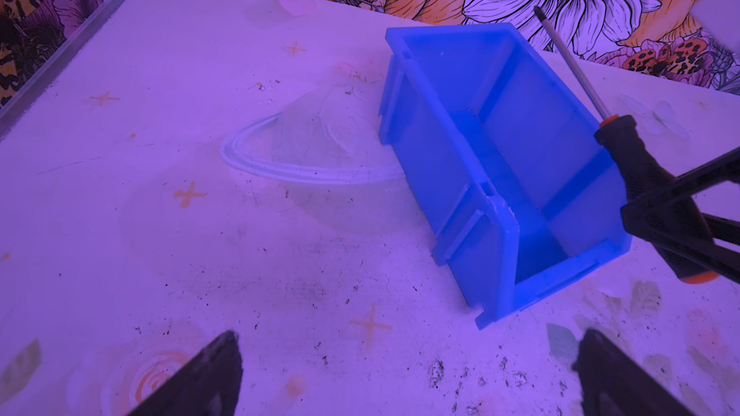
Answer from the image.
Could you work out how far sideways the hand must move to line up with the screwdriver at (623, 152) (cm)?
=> right by 13.5
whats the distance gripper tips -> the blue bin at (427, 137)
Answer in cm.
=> 22.0
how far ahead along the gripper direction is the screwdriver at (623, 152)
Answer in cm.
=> 13.2
